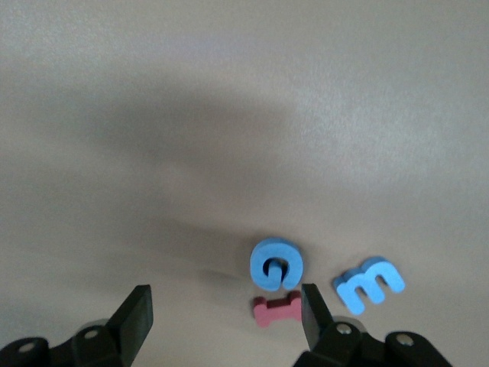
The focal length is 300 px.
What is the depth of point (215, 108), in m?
0.166
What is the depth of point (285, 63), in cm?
15.9
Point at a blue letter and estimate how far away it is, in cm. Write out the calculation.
Location: (273, 251)
Endpoints: (250, 264), (302, 264)
Span in the image = 302 - 250 = 52 px
Physical span ≈ 3.2 cm
Depth = focal length · physical span / span in the image = 300 · 3.2 / 52 = 18.5 cm
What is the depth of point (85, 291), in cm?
19.3
